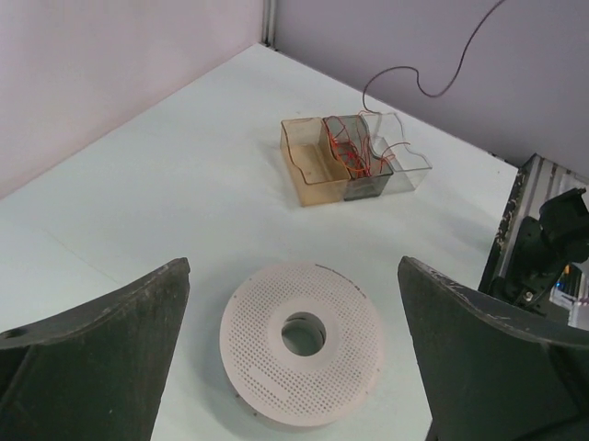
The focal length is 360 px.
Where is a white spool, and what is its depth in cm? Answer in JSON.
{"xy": [299, 390], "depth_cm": 39.4}
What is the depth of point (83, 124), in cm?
62.3
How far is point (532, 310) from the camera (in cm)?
56.3
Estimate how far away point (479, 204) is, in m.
0.698
